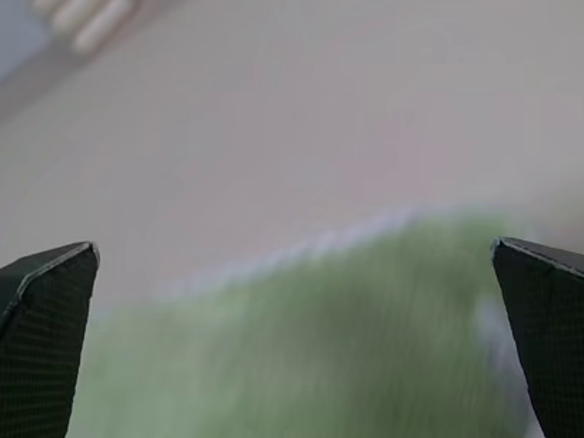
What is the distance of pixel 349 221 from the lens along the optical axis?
0.674 ft

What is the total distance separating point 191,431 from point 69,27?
508mm

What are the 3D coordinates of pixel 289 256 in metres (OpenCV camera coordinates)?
(-0.001, 0.014, 0.211)

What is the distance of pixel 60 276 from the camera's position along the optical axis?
8.2 cm

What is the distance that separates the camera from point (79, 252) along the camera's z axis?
0.298ft

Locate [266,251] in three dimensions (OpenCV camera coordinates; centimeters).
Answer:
(-1.0, 1.2, 22.1)

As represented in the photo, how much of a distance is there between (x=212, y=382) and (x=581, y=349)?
0.137 m

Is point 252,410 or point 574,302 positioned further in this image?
point 252,410

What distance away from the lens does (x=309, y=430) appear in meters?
0.161

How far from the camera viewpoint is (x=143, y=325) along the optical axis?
234 millimetres

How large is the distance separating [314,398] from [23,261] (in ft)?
0.353

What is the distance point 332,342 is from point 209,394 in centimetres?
4.8

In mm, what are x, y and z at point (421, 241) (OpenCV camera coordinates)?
(41, 7, 182)

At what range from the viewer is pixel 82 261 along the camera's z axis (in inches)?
3.64

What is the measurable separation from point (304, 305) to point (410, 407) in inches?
2.14

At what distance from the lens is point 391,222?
0.194 metres

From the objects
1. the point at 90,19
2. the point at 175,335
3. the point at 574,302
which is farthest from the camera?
the point at 90,19

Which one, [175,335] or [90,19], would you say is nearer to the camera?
[175,335]

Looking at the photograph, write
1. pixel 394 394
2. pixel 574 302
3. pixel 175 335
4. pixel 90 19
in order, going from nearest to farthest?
1. pixel 574 302
2. pixel 394 394
3. pixel 175 335
4. pixel 90 19

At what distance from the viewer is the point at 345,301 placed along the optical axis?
0.184 meters

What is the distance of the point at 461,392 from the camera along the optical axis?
0.145 metres

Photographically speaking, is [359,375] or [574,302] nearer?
[574,302]

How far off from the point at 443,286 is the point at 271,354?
0.059 metres
